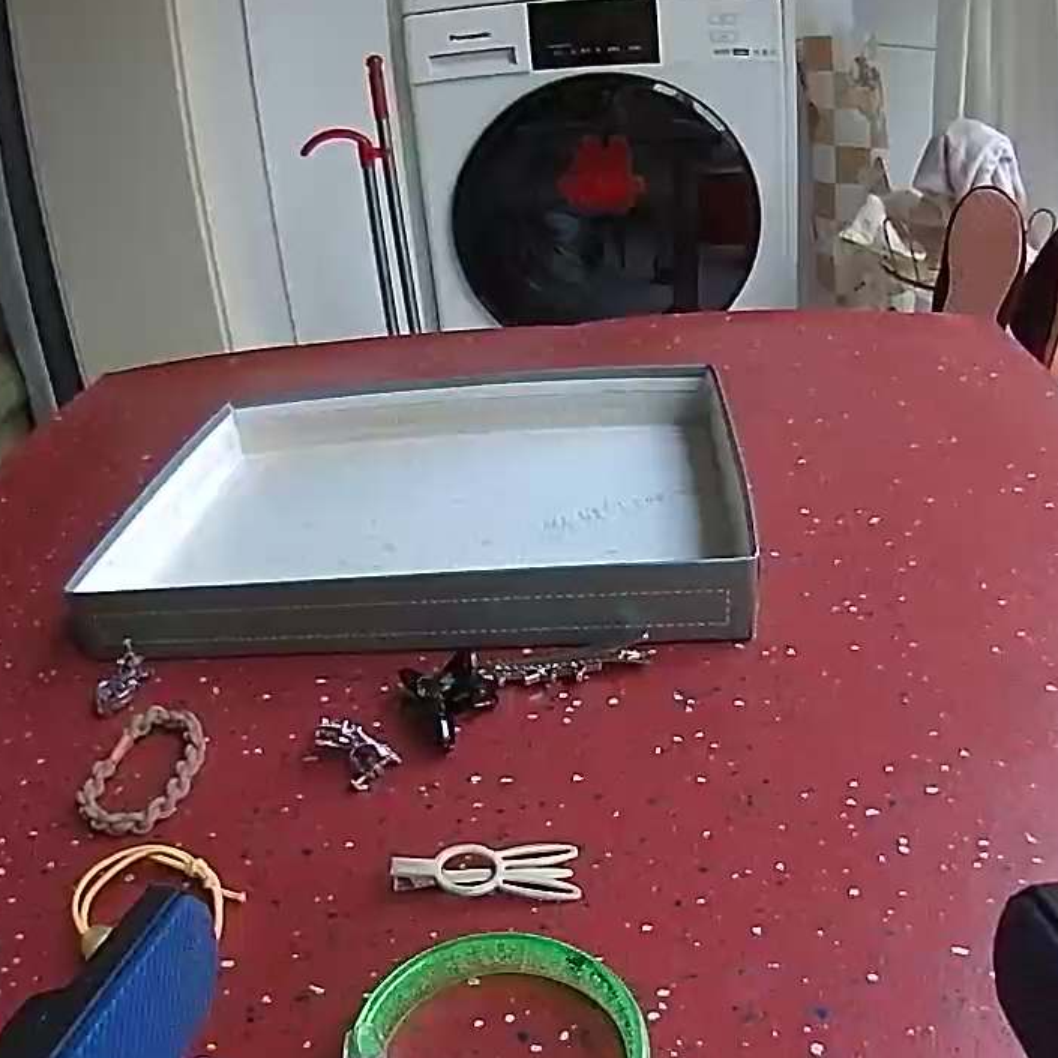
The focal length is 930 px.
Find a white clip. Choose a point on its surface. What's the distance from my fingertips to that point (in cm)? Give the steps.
Where the fingertips would meet: at (607, 884), depth: about 12.9 cm
White clip: at (462, 869), depth: about 27.0 cm
Forward = object depth - fingertip depth = 27.0 - 12.9 = 14.1 cm
Right of the fingertips: about -4.2 cm
Down from the fingertips: about 3.6 cm
Total distance = sqrt(forward^2 + right^2 + down^2) = sqrt(14.1^2 + (-4.2)^2 + 3.6^2) = 15.1 cm
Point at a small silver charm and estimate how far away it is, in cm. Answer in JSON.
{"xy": [129, 673], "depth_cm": 35.4}
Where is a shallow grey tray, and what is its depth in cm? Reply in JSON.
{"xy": [530, 504], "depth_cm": 44.6}
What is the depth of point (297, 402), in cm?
51.3
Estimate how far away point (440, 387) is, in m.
0.509
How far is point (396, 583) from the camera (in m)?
0.338
